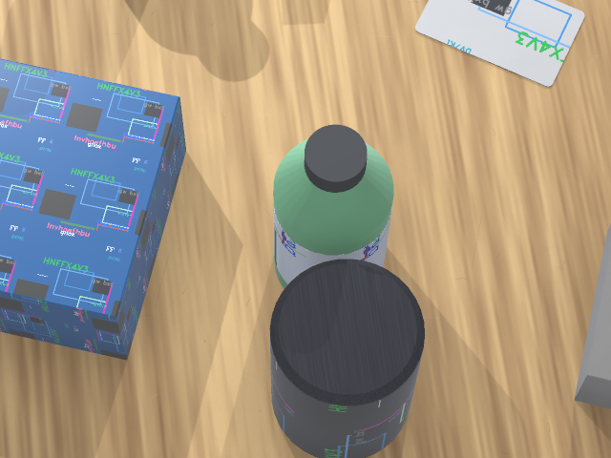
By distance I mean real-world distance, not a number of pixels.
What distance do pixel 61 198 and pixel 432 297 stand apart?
0.685 ft

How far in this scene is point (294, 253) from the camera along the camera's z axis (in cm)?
91.5

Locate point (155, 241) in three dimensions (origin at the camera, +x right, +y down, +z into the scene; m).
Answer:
(-0.081, 0.007, 0.970)

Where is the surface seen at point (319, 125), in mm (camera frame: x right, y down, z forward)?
(8, -59, 1018)

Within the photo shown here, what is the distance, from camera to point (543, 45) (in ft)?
3.406

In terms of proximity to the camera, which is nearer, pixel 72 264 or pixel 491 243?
pixel 72 264

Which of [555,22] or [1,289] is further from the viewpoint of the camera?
[555,22]

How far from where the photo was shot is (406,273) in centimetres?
98.5

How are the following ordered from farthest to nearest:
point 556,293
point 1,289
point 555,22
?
point 555,22, point 556,293, point 1,289

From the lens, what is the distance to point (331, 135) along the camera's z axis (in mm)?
861

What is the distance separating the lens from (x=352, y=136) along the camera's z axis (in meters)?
0.861

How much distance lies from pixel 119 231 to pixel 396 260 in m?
0.161

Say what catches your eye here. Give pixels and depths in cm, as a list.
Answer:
- bottle (330, 202): 87.1 cm

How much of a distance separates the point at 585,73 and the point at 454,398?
210 millimetres

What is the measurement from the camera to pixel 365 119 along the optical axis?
102.0 centimetres

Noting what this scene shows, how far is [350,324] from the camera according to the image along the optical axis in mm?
856

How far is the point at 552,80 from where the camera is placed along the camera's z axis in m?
1.029

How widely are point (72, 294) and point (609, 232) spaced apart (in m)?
0.294
